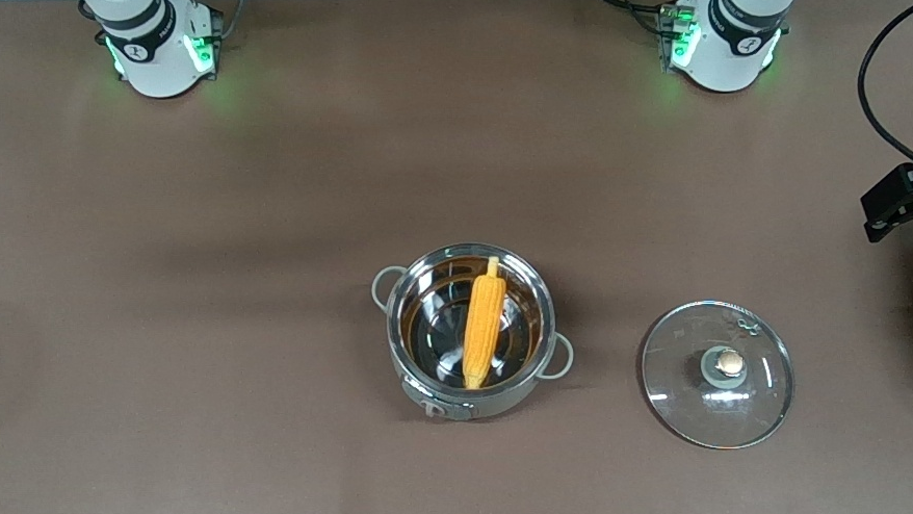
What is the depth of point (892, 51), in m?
1.288
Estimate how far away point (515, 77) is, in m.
1.266
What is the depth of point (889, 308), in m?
1.113
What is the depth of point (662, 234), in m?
1.161
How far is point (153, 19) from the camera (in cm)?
114.6
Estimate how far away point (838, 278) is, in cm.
112.8
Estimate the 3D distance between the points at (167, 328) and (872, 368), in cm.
112.7
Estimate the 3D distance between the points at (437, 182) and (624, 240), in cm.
33.7
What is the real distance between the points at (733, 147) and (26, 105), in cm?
129.9
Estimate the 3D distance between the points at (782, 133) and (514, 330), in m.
0.629
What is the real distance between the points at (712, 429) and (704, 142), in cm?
51.4
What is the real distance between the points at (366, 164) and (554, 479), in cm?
62.3
